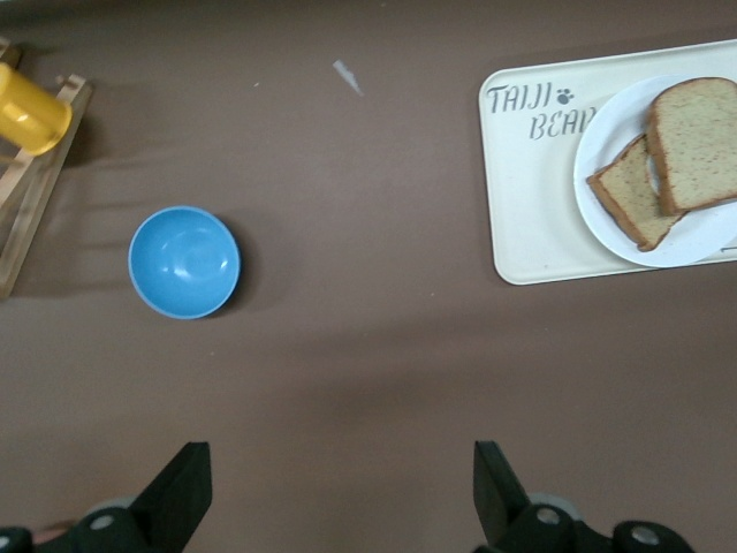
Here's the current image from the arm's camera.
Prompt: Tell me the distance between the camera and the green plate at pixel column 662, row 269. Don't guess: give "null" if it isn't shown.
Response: null

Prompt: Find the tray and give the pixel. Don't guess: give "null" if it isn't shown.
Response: column 541, row 207

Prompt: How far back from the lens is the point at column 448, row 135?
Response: 556 mm

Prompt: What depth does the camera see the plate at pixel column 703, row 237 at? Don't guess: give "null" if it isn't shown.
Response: 537 mm

